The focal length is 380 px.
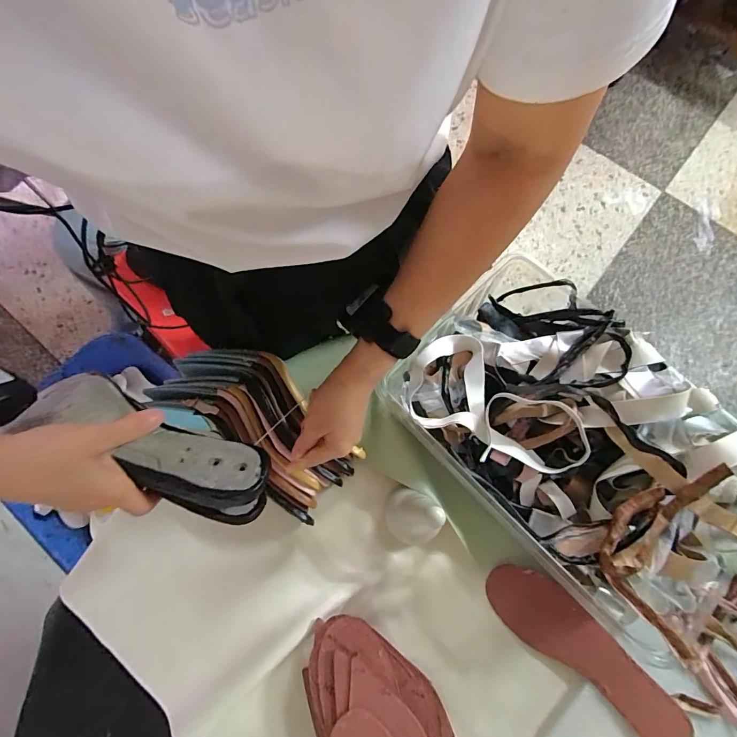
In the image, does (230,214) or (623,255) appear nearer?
(230,214)

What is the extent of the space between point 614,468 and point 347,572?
322 millimetres

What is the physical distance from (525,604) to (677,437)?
9.79 inches

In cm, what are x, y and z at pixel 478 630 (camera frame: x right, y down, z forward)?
(12.7, 30.1, 43.7)

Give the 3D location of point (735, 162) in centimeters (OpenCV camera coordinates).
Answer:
(142.5, -79.8, 148.0)

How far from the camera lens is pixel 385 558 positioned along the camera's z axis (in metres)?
0.45

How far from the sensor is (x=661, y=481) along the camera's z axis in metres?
0.39

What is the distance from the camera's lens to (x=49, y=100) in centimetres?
13.4

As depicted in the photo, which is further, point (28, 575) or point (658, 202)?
point (658, 202)

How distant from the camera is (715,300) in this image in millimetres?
1336

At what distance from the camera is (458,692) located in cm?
41.6

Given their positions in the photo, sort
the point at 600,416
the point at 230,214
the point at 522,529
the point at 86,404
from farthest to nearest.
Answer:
the point at 600,416, the point at 522,529, the point at 86,404, the point at 230,214

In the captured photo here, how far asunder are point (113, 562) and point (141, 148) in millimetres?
469

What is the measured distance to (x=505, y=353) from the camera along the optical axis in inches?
18.67

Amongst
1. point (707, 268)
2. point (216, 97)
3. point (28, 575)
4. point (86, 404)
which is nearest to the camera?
point (216, 97)

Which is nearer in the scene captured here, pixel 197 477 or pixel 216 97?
pixel 216 97

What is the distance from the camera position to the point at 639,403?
408mm

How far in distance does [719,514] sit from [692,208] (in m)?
1.51

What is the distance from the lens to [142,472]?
11.83 inches

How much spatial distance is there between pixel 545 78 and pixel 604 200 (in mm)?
1574

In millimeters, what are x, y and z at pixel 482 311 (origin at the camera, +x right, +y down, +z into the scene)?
(156, -78, 523)

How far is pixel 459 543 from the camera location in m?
0.45

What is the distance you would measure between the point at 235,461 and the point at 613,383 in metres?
0.41
